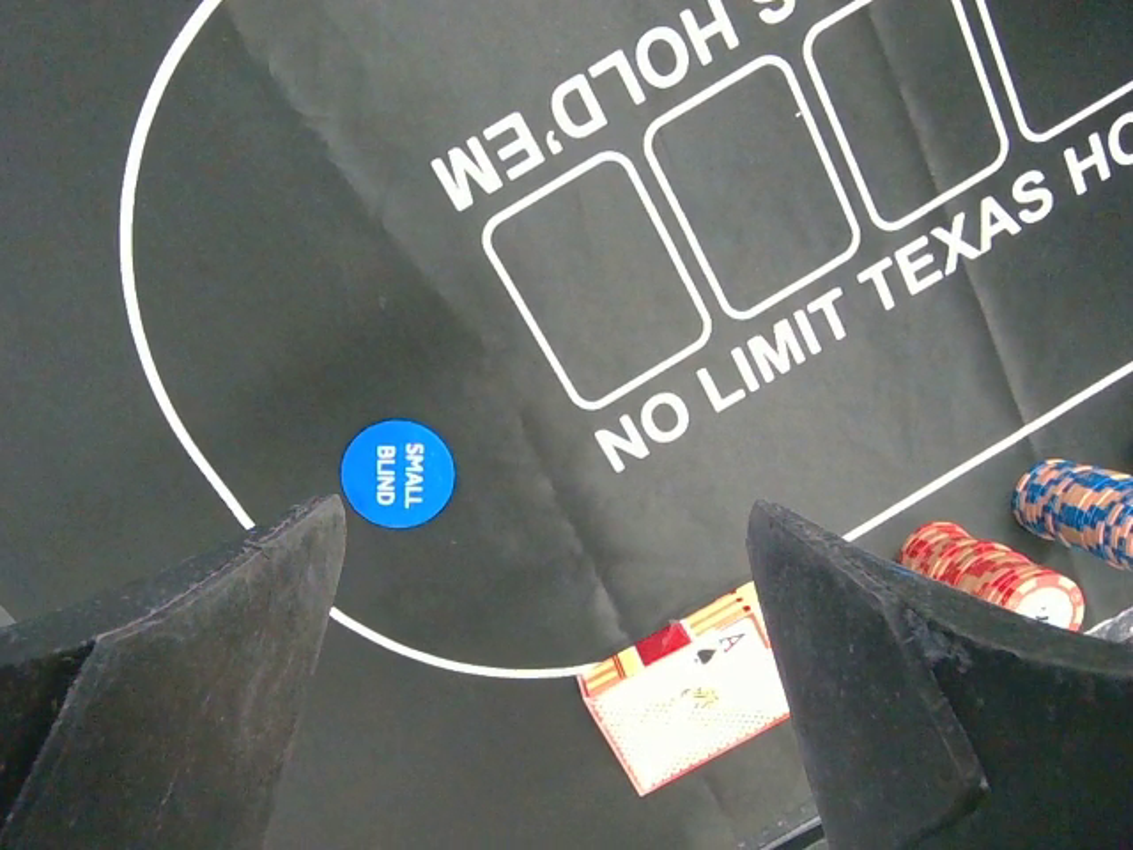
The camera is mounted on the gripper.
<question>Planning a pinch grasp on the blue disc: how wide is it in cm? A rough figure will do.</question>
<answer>5 centimetres wide.</answer>
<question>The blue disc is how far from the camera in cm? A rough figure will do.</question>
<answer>31 centimetres or so.</answer>
